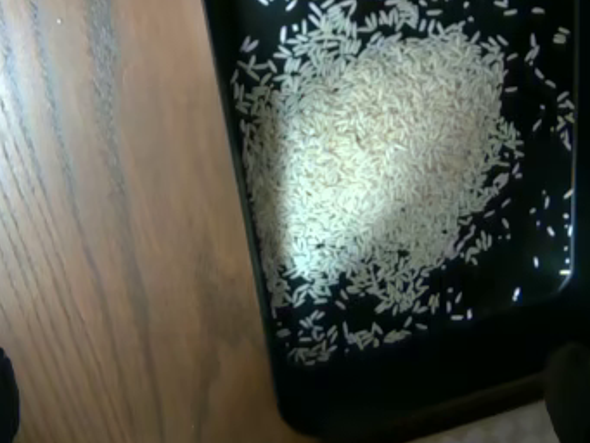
Relative to where the gripper currently aims, the black tray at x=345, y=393 lies one inch to the right and six inches down.
Projected onto the approach axis, the distance from the fingertips to the black tray comes to five inches.
